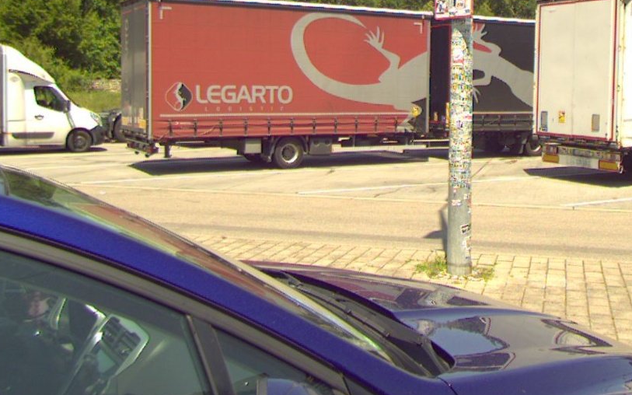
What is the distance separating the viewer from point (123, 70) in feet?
61.7

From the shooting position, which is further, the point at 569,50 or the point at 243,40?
the point at 243,40

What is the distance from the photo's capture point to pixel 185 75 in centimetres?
1773

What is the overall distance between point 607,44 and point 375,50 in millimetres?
6649

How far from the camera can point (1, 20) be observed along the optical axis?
36584 mm

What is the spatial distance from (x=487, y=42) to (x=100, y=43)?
25.2 meters

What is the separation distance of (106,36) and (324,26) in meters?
24.6

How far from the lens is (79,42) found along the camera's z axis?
127ft

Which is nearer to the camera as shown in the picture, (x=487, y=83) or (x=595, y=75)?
(x=595, y=75)

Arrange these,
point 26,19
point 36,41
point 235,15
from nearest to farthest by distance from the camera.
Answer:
point 235,15 → point 36,41 → point 26,19

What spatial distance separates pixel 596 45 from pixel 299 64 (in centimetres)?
718

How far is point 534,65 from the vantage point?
56.7 feet

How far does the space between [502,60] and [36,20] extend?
24.1 meters

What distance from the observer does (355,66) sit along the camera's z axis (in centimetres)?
1983

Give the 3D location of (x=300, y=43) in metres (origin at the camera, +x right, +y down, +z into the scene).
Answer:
(-0.38, -3.70, 19.04)

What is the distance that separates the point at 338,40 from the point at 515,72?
6.07 meters

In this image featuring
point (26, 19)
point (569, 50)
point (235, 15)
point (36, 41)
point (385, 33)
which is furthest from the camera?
point (26, 19)

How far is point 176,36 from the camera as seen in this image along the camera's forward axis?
57.6ft

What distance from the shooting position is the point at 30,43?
110 ft

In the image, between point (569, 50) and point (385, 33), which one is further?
point (385, 33)

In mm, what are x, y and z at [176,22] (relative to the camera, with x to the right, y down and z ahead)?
(-3180, -3887, 17514)

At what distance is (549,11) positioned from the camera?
54.9 ft

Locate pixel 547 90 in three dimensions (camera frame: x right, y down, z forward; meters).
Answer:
(5.29, -2.34, 17.04)
